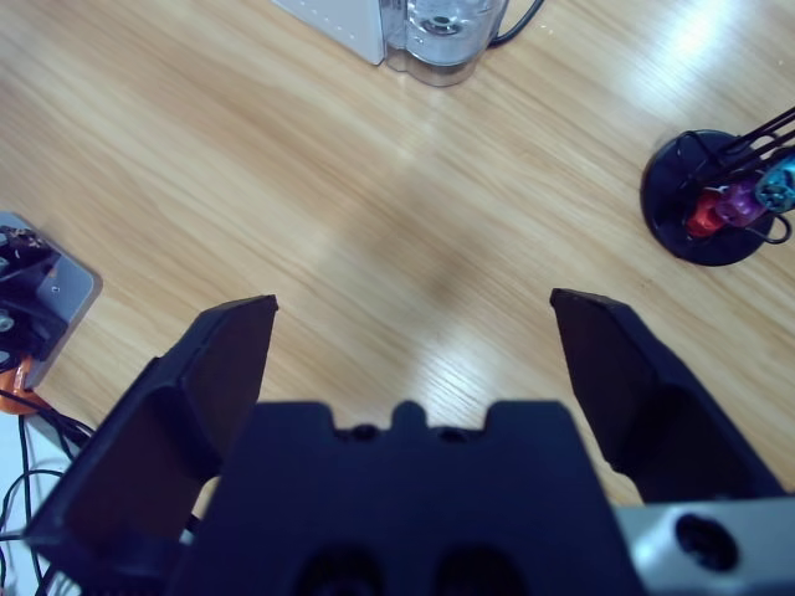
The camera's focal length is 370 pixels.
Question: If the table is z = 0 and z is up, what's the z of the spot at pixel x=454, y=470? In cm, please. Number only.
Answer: 25.0

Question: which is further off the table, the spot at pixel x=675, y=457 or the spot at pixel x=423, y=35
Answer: spot at pixel x=675, y=457

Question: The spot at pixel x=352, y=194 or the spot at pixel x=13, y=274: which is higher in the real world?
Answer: spot at pixel x=13, y=274

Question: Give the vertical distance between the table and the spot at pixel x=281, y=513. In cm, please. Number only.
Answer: 25.4

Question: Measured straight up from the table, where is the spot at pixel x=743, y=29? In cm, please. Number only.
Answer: 0.0

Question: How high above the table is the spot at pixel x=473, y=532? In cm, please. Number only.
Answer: 25.6

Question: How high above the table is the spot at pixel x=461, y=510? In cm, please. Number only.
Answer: 25.4

